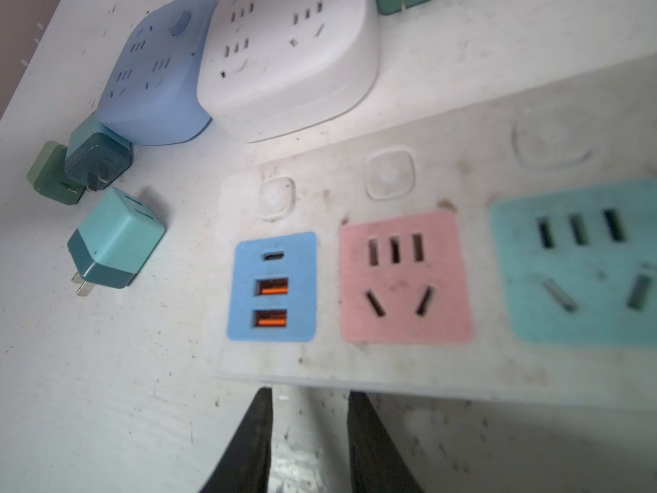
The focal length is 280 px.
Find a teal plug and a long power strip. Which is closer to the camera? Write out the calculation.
Teal plug: at (112, 243), depth ≈ 15.5 cm
Long power strip: at (539, 298), depth ≈ 6.6 cm
Compare the depths: 6.6 < 15.5
Answer: long power strip
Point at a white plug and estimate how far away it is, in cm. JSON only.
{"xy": [290, 62], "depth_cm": 12.5}
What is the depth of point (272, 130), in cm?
14.8
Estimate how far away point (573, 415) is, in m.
0.077
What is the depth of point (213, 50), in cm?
15.7
